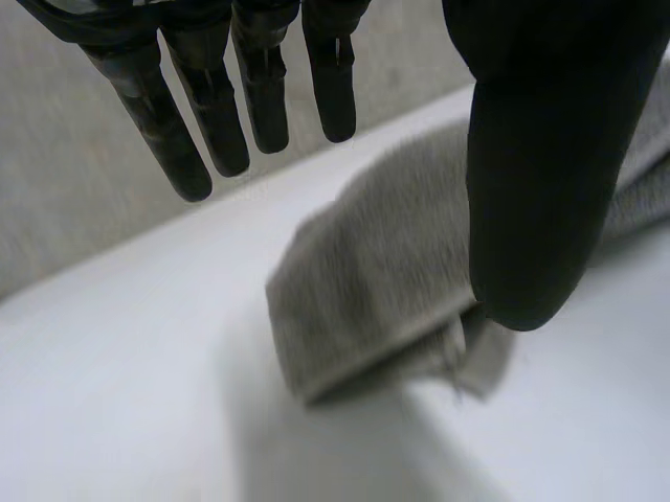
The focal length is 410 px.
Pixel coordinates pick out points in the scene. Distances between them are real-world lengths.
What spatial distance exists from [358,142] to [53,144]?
1.572 feet

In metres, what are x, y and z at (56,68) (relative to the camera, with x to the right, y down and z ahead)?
(-0.398, -0.265, 0.578)

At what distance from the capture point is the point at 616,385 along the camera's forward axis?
0.250 meters

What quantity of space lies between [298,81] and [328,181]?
208mm

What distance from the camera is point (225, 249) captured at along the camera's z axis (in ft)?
1.779

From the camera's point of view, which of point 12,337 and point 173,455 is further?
point 12,337

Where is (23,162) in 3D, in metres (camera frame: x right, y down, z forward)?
(-0.461, -0.136, 0.601)

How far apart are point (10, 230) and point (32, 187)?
76mm

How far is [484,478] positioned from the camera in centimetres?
23.3

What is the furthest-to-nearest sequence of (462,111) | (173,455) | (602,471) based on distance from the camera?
(462,111), (173,455), (602,471)

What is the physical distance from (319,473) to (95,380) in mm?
252

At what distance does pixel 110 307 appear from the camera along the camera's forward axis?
50.1 cm

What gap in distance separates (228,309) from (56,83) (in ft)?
1.467

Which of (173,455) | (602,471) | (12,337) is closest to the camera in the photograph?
(602,471)

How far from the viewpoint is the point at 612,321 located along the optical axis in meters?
0.285

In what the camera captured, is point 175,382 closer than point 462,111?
Yes

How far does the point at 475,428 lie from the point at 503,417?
18mm

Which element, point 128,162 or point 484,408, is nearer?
point 484,408

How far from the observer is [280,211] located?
587 millimetres

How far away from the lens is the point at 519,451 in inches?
9.35

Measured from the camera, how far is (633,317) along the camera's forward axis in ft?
0.930

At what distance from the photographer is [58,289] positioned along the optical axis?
0.602m

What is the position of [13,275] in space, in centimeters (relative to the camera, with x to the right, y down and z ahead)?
(-51.0, 3.3, 64.3)
